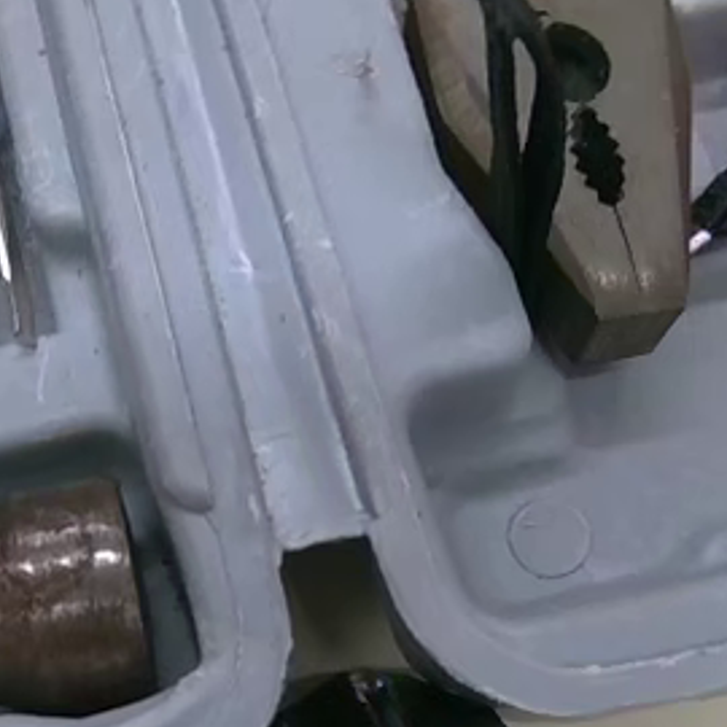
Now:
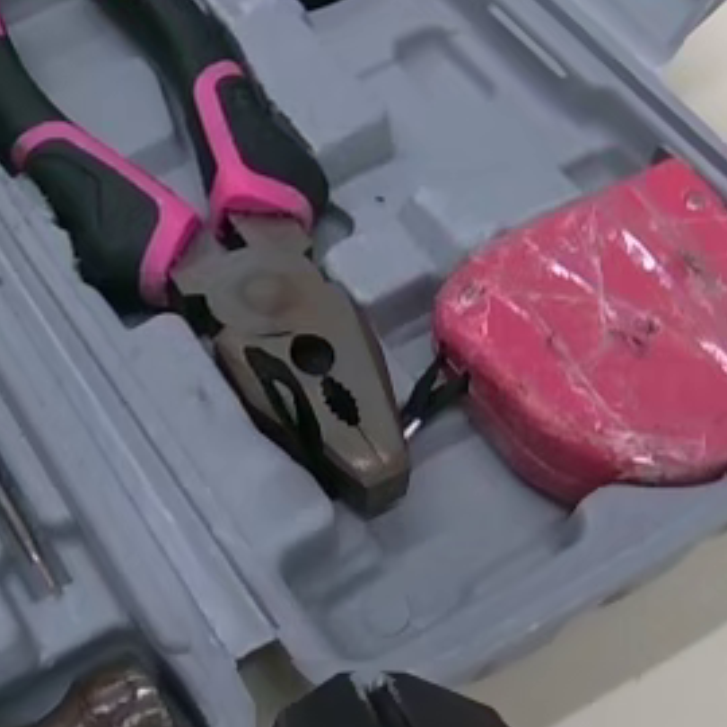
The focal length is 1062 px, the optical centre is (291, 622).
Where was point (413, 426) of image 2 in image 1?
[697, 241]
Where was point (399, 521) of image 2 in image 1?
[619, 394]
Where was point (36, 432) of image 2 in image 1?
[64, 52]
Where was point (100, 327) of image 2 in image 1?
out of view
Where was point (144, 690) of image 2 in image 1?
[108, 556]
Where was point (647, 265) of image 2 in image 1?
out of view
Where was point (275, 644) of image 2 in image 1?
[360, 545]
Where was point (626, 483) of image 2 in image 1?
out of view
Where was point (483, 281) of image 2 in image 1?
out of view
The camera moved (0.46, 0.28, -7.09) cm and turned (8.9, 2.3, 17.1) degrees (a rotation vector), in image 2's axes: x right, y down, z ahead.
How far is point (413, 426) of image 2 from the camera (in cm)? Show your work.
In image 1: (697, 241)
Lens distortion: small
Corrected for the turn = (697, 241) rotated by (-8.9, -2.3, -17.1) degrees = (533, 331)
Parallax in x = 533 − 413 = 120 px
Pixels from centre = 533 − 291 = 242 px
Depth = (focal length × move right − pixels from centre × move ahead) ÷ parallax = (1062 × 0.46 − 242 × (-7.09)) ÷ 120 = (488.52 − (-1715.78)) ÷ 120 = 2204.3 ÷ 120 = 18.4 cm
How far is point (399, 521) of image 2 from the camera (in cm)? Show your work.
In image 1: (619, 394)
Lens distortion: small
Corrected for the turn = (619, 394) rotated by (-8.9, -2.3, -17.1) degrees = (511, 485)
Parallax in x = 511 − 399 = 112 px
Pixels from centre = 511 − 291 = 220 px
Depth = (focal length × move right − pixels from centre × move ahead) ÷ parallax = (1062 × 0.46 − 220 × (-7.09)) ÷ 112 = (488.52 − (-1559.8)) ÷ 112 = 2048.32 ÷ 112 = 18.3 cm
